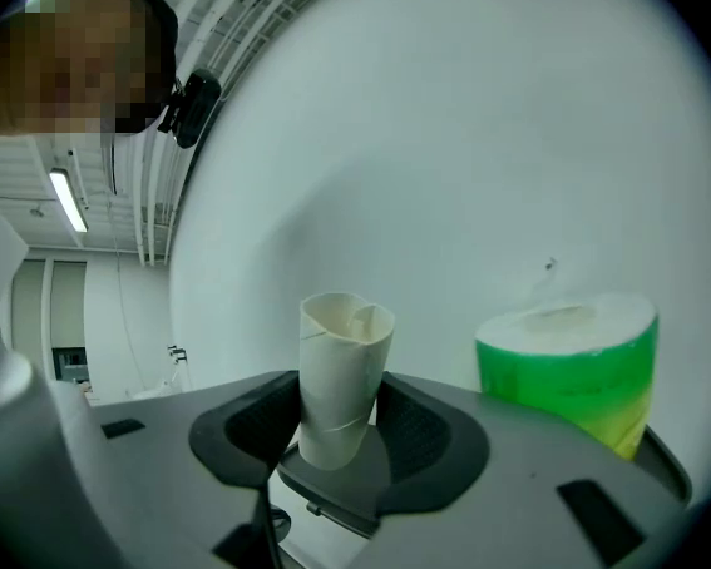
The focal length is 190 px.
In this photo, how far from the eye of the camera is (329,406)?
0.093m

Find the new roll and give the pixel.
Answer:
(567, 370)

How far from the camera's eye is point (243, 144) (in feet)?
1.303

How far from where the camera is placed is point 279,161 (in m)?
0.282

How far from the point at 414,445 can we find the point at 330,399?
47 millimetres

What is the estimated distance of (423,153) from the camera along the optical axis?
149mm

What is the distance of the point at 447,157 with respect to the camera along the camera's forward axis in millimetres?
137

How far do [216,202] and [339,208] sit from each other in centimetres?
57.0

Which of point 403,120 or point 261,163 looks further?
point 261,163

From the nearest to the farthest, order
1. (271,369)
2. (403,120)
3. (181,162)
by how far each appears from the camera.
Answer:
(403,120)
(271,369)
(181,162)

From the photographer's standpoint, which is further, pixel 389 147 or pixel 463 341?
pixel 389 147

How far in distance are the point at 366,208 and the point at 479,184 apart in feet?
0.346

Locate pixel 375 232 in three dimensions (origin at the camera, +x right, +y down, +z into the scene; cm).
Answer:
(2.0, -5.1, 18.1)

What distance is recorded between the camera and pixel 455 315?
0.141 metres

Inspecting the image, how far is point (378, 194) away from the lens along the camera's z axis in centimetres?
17.8

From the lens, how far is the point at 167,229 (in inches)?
63.84

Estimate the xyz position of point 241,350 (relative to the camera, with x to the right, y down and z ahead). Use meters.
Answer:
(-0.253, 0.150, 0.368)
